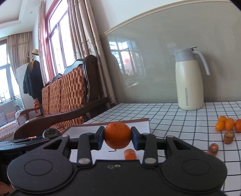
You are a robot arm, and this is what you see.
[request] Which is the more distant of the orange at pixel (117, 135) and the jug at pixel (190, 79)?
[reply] jug
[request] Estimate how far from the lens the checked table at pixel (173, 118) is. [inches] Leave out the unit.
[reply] 16.2
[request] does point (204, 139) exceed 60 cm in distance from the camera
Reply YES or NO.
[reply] NO
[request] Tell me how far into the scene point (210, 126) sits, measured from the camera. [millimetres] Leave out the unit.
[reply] 268
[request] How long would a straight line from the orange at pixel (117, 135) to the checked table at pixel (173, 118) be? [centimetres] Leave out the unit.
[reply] 37.6
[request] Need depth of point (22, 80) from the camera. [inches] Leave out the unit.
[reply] 83.5
